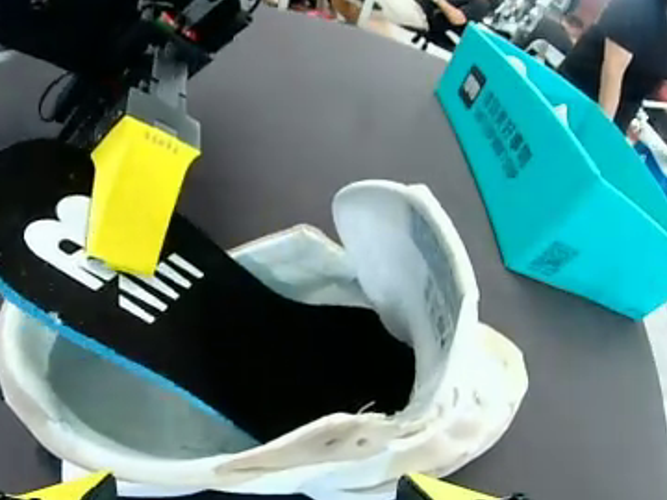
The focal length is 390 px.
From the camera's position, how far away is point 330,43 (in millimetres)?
600

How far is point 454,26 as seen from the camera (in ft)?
8.11

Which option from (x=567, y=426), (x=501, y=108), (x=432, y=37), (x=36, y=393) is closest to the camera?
(x=36, y=393)

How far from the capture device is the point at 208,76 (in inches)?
16.53

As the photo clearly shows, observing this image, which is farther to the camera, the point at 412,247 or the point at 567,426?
the point at 567,426

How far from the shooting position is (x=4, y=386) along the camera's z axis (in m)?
0.08

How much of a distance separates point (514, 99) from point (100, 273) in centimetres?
44.5

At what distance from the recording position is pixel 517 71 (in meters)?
0.39

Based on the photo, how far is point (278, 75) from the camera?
18.35 inches

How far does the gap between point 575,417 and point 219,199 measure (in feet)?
1.22

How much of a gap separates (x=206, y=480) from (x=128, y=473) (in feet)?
0.09

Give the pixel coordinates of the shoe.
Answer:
(419, 384)

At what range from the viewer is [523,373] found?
8.62 inches

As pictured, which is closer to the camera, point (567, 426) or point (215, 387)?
point (215, 387)

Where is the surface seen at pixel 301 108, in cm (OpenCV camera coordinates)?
(-3.0, -16.2, 42.3)

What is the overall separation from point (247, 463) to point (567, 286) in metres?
0.41

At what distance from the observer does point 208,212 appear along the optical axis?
0.941 feet

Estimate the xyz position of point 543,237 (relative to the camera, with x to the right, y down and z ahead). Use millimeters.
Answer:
(199, -21, 332)
